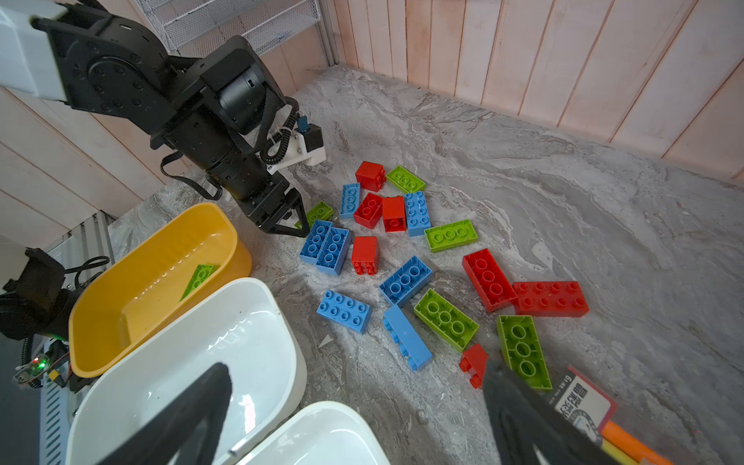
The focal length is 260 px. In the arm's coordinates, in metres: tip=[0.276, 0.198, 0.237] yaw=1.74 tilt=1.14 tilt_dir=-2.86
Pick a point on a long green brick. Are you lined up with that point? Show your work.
Long green brick: at (455, 235)
Where the gripper would land if lowered vertically: (401, 418)
Gap right in the image ≈ 0.099 m
Gap up in the image ≈ 0.195 m
Image right, in the arm's axes = (cos(yaw), sin(yaw)) = (cos(1.74), sin(1.74)) = (-0.168, 0.986)
Image up, in the arm's axes = (-sin(yaw), cos(yaw)) = (-0.986, -0.168)
Move = gap right × image right + gap up × image up = 0.099 × (-0.168, 0.986) + 0.195 × (-0.986, -0.168) = (-0.209, 0.065) m
Target = tip + move = (0.276, 0.198) + (-0.209, 0.065) = (0.067, 0.263) m
Distance to move = √((-0.209)² + 0.065²) = 0.219 m
Lined up (within 0.02 m)? 0.219 ≥ 0.02, so no
